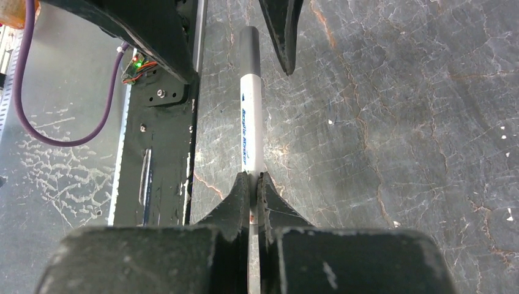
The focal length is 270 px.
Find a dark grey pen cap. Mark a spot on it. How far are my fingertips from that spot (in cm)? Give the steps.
Where the fingertips would meet: pixel (255, 177), depth ≈ 15.0 cm
Dark grey pen cap: pixel (249, 33), depth ≈ 15.6 cm
Forward = object depth - fingertip depth = 15.6 - 15.0 = 0.6 cm
Right of the fingertips ≈ -0.4 cm
Down from the fingertips ≈ -8.4 cm
Total distance = √(forward² + right² + down²) = √(0.6² + (-0.4)² + (-8.4)²) = 8.4 cm
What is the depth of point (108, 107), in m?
0.394
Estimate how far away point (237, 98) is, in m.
0.309
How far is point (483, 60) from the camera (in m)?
0.216
